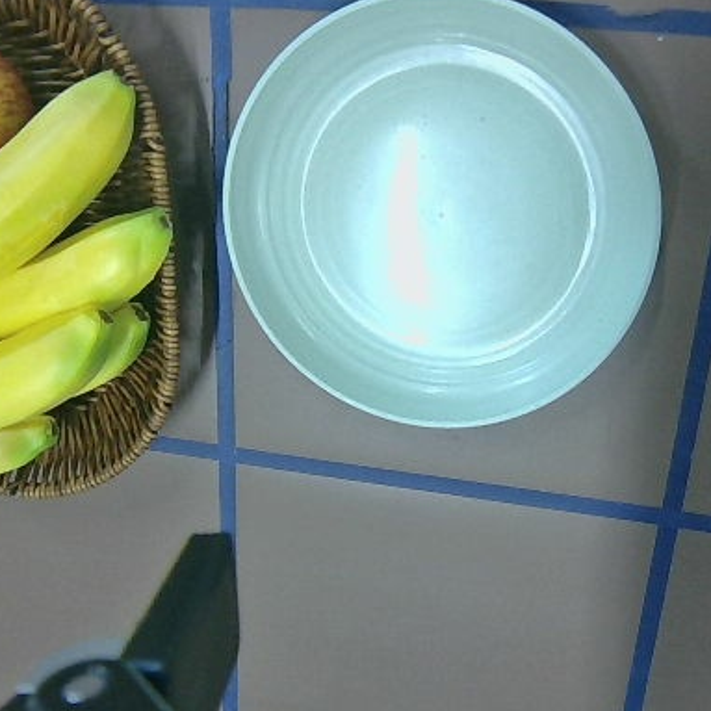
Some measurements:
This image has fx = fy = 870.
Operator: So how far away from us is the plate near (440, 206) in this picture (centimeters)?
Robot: 40.1
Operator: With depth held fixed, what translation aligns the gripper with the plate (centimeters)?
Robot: left: 1.3; up: 4.7
